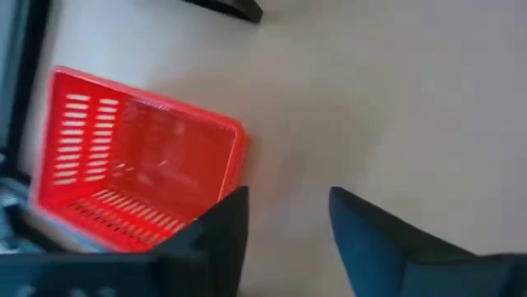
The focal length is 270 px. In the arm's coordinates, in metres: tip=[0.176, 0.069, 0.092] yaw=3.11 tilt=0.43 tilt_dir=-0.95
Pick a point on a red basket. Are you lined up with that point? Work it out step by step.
Red basket: at (143, 153)
Where the gripper would land: (315, 172)
Gap right in the picture: about -0.166 m
Gap up in the picture: about 0.015 m
Picture right, in the arm's axes = (cos(yaw), sin(yaw)) = (cos(3.11), sin(3.11)) = (-1.000, 0.032)
Picture up, in the arm's axes = (-sin(yaw), cos(yaw)) = (-0.032, -1.000)
Move = gap right * picture right + gap up * picture up = -0.166 * (-1.000, 0.032) + 0.015 * (-0.032, -1.000) = (0.166, -0.020) m
Goal = tip + move = (0.176, 0.069) + (0.166, -0.020) = (0.342, 0.049) m
Distance to move = sqrt(0.166^2 + (-0.020)^2) = 0.167 m
Lined up (within 0.02 m)? 0.167 >= 0.02, so no
